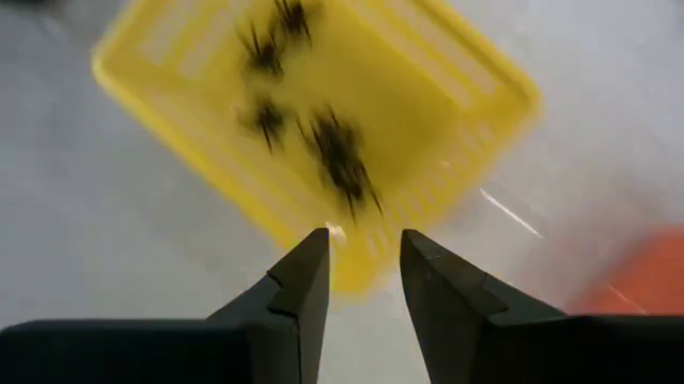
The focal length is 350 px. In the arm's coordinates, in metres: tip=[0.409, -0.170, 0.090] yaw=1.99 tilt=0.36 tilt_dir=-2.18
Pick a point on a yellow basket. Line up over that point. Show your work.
Yellow basket: at (320, 117)
Going straight down, the gripper lands at: (383, 223)
Gap right in the picture ~ -0.036 m
Gap up in the picture ~ 0.054 m
Picture right, in the arm's axes = (cos(yaw), sin(yaw)) = (cos(1.99), sin(1.99)) = (-0.407, 0.913)
Picture up, in the arm's axes = (-sin(yaw), cos(yaw)) = (-0.913, -0.407)
Move = gap right * picture right + gap up * picture up = -0.036 * (-0.407, 0.913) + 0.054 * (-0.913, -0.407) = (-0.035, -0.055) m
Goal = tip + move = (0.409, -0.170) + (-0.035, -0.055) = (0.374, -0.225) m
Length of the move = sqrt((-0.035)**2 + (-0.055)**2) = 0.065 m
Lined up already (within 0.02 m)? 0.065 >= 0.02, so no
